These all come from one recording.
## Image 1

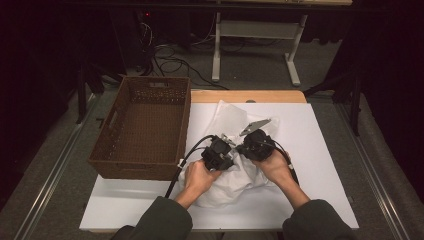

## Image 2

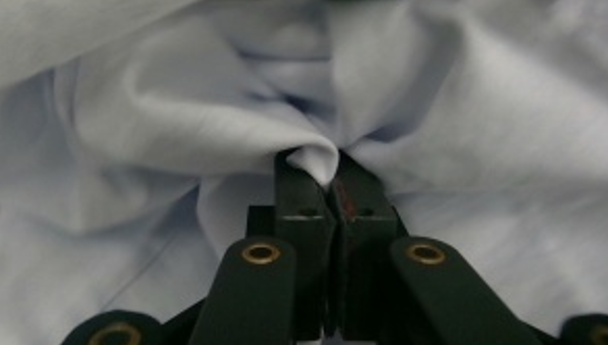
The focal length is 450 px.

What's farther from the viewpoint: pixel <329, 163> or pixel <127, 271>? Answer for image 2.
Pixel <127, 271>.

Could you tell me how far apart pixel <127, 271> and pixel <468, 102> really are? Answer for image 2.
10.8 centimeters.

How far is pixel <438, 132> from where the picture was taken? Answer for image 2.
10.3 centimeters.

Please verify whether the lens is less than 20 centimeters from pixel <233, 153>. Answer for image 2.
Yes.

